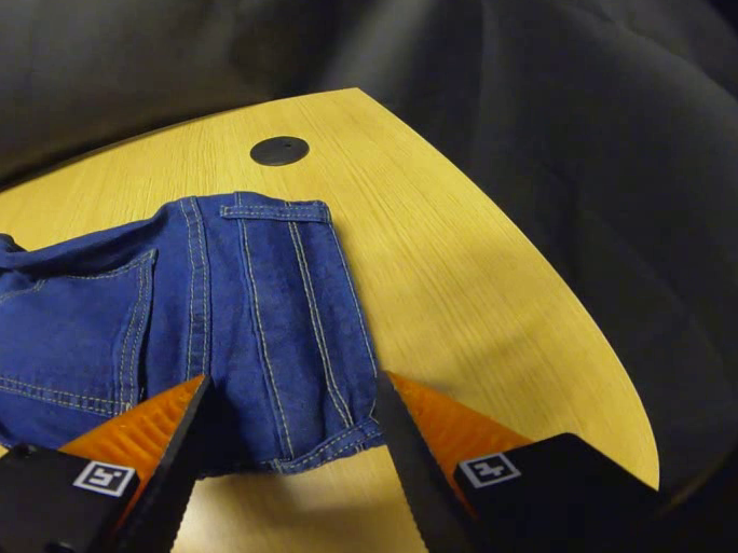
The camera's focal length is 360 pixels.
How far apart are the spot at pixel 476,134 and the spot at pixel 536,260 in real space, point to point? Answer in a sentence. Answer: Measured point to point, the spot at pixel 476,134 and the spot at pixel 536,260 are 390 millimeters apart.
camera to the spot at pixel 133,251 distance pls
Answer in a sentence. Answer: Looking through the camera, the spot at pixel 133,251 is about 169 millimeters away.
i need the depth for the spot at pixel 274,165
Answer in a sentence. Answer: The spot at pixel 274,165 is at a depth of 286 millimeters.
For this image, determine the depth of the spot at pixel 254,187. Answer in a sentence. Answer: Judging by eye, the spot at pixel 254,187 is 263 millimeters from the camera.
